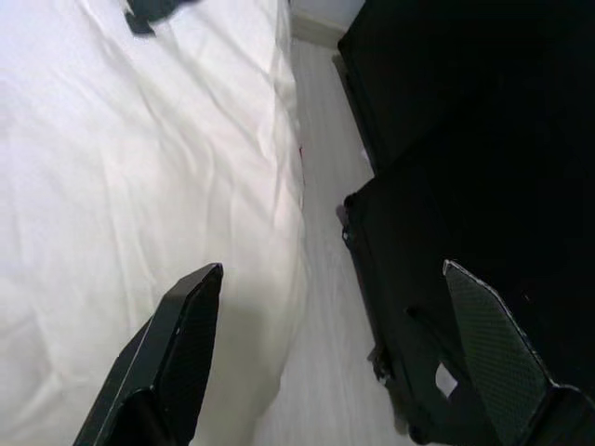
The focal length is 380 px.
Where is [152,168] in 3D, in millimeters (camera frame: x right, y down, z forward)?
(-82, -26, 209)

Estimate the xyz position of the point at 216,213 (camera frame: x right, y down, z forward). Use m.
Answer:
(-0.049, -0.002, 0.220)

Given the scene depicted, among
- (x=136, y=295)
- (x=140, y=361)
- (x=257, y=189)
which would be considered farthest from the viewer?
(x=257, y=189)

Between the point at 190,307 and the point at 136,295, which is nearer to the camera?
the point at 190,307

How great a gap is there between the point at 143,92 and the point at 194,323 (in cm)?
19.1

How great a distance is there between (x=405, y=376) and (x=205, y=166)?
0.655 metres

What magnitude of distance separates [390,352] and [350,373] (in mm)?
106

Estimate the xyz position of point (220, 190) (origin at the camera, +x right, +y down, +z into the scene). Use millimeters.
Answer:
(-48, -15, 230)

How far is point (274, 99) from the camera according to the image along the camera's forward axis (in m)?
0.295

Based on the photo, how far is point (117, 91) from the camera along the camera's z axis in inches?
8.74

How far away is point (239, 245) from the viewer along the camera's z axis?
0.223 m

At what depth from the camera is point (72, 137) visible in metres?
0.194

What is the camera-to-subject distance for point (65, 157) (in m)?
0.188

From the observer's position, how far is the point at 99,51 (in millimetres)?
228

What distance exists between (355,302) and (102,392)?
2.458 feet

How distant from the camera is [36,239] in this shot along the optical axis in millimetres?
163

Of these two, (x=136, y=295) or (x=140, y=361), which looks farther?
(x=136, y=295)

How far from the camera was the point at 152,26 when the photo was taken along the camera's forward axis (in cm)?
25.8

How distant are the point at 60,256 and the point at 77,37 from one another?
14.2 centimetres

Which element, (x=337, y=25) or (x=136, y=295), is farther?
(x=337, y=25)

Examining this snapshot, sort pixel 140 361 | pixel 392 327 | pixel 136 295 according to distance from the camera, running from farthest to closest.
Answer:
pixel 392 327
pixel 136 295
pixel 140 361

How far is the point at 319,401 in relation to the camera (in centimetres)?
65.4

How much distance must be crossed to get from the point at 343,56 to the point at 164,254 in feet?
3.111
